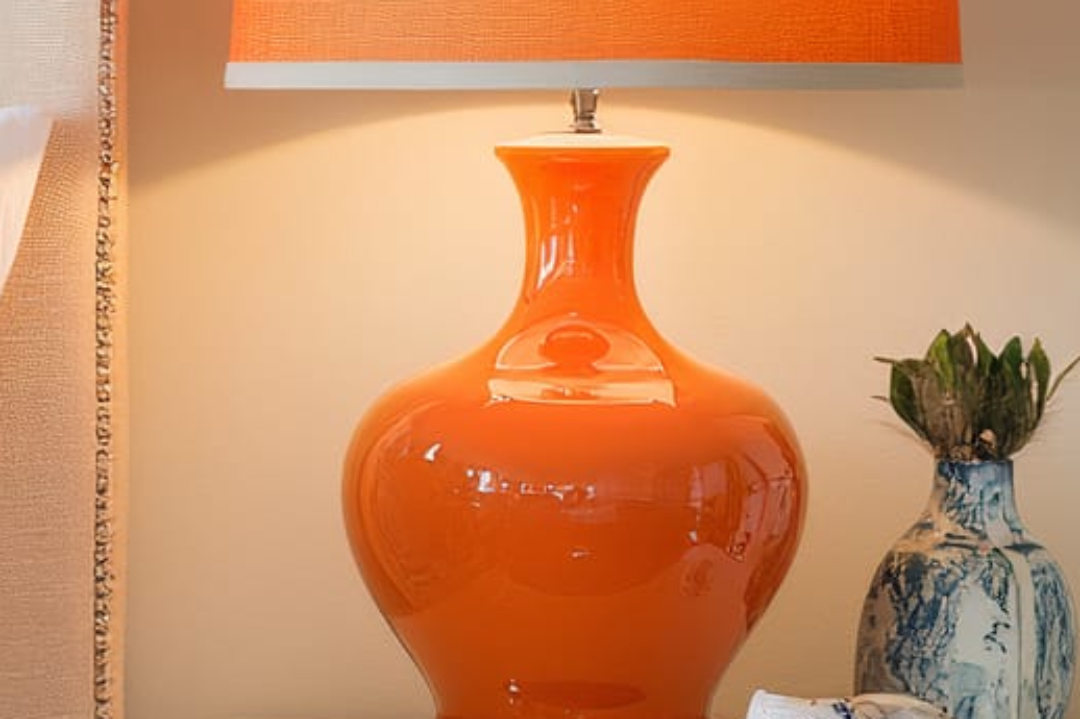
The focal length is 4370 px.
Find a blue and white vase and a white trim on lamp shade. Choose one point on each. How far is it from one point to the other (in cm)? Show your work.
Blue and white vase: at (972, 609), depth ≈ 266.5 cm
White trim on lamp shade: at (591, 71), depth ≈ 249.2 cm
Offset in the image plane ≈ 40.1 cm
Depth offset = 266.5 - 249.2 = 17.3 cm
Distance = √(offset in the image plane² + depth offset²) = √(40.1² + 17.3²) = 43.7 cm
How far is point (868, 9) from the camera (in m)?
2.52
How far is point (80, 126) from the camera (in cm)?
281.1
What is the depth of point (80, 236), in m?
2.82
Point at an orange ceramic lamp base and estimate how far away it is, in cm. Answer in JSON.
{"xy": [576, 509], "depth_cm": 257.5}
